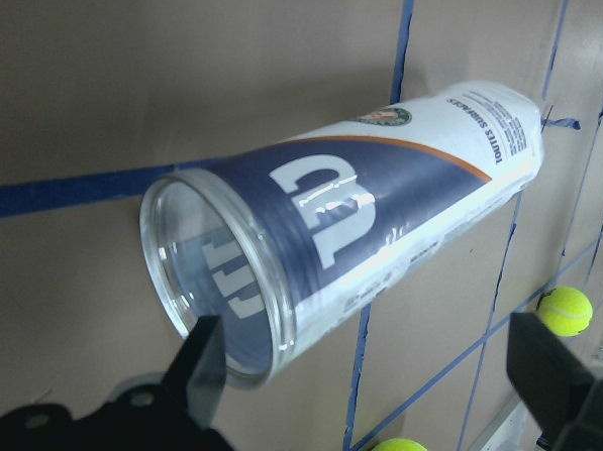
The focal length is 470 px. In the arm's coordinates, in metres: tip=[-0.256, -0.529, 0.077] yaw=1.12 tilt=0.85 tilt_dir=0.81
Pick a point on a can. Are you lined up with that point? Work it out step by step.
Can: at (277, 239)
Going straight down, the gripper lands at: (350, 312)
Offset right in the image ~ -0.025 m
Offset up in the image ~ 0.037 m
Image right, in the arm's axes = (cos(yaw), sin(yaw)) = (cos(1.12), sin(1.12)) = (0.436, 0.900)
Image up, in the arm's axes = (-sin(yaw), cos(yaw)) = (-0.900, 0.436)
Move = offset right * image right + offset up * image up = -0.025 * (0.436, 0.900) + 0.037 * (-0.900, 0.436) = (-0.044, -0.006) m
New position = tip + move = (-0.256, -0.529) + (-0.044, -0.006) = (-0.300, -0.535) m
Distance to move = sqrt((-0.044)**2 + (-0.006)**2) = 0.044 m
Lined up (within 0.02 m)? 0.044 >= 0.02, so no
